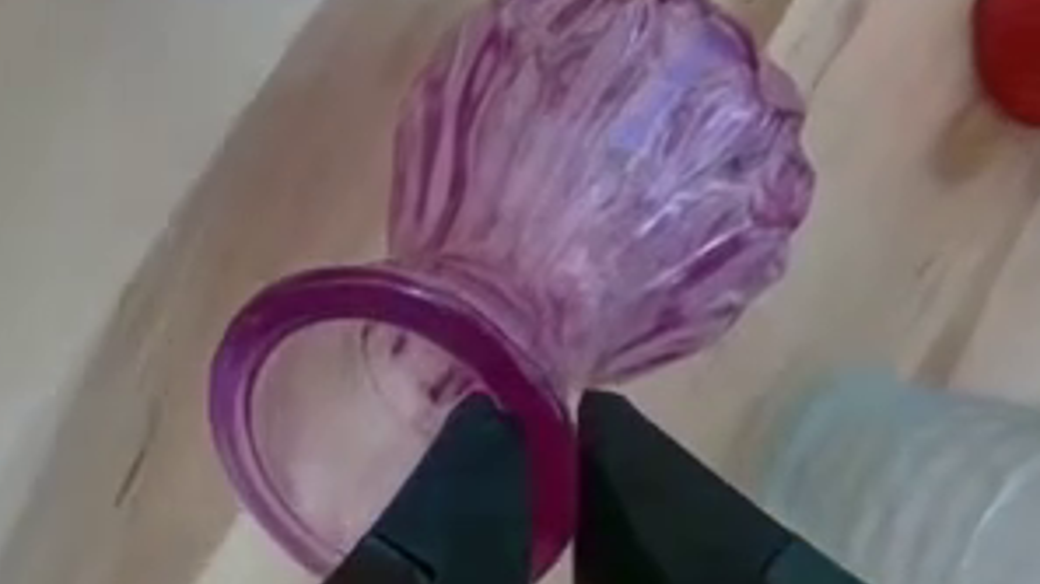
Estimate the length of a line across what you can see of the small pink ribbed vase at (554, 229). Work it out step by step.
Physical size ≈ 8.7 cm
Edges: (294, 562), (724, 14)
Size in pixels = √((724 - 294)² + (562 - 14)²) = 697 px
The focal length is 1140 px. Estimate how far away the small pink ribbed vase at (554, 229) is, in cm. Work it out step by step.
Distance = focal length · physical size / size in pixels = 1140 · 8.7 / 697 = 14.2 cm
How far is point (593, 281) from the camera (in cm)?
12.8
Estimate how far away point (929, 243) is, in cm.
28.4
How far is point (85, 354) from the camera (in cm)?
20.7
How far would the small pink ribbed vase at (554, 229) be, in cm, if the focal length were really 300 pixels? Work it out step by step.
Distance = focal length · physical size / size in pixels = 300 · 8.7 / 697 = 3.7 cm
